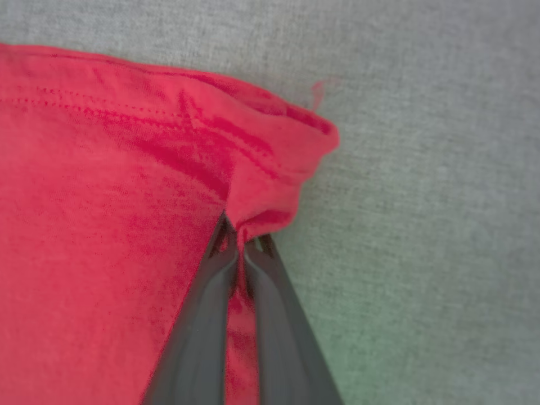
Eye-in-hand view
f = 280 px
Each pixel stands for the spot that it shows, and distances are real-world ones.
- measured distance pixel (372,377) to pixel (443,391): 0.030 metres
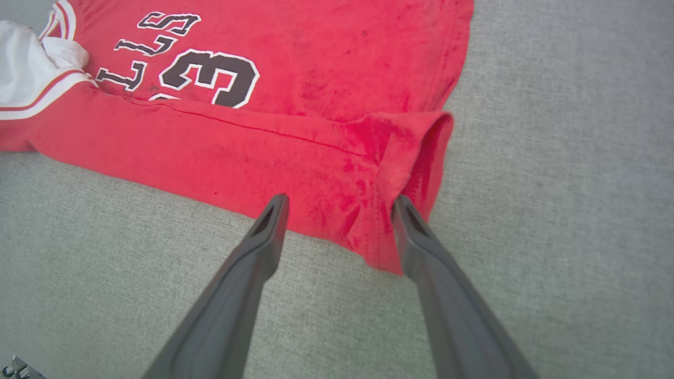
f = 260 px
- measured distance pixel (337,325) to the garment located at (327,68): 0.166 metres
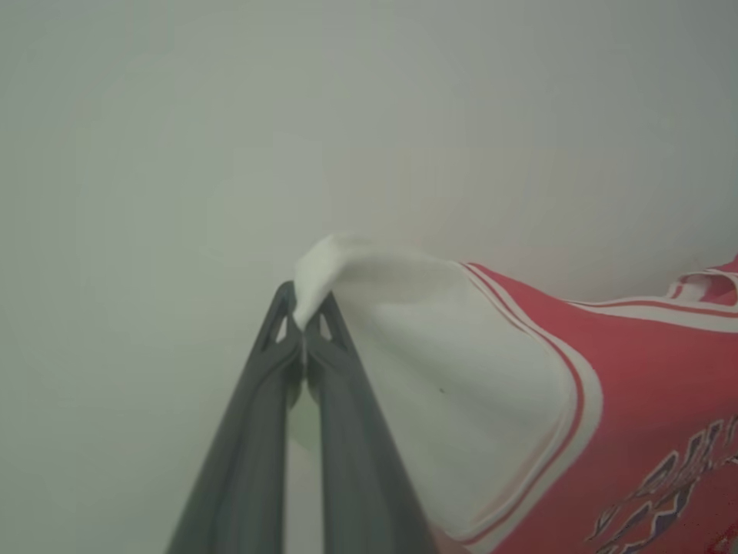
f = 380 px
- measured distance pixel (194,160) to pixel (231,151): 0.024 metres
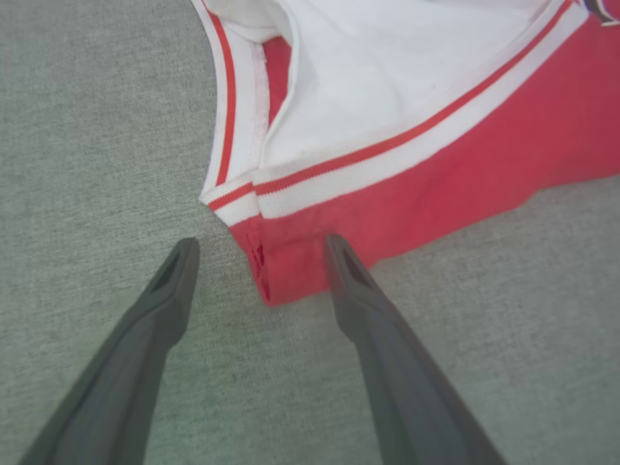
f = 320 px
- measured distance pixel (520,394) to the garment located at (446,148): 0.097 metres
